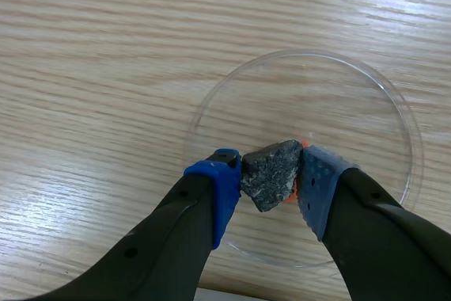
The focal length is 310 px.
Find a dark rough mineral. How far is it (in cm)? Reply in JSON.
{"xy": [269, 169], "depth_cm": 13.1}
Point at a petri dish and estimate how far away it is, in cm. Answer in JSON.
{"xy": [324, 99], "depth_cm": 12.4}
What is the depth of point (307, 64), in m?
0.121
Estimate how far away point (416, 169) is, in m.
0.126
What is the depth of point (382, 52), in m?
0.118
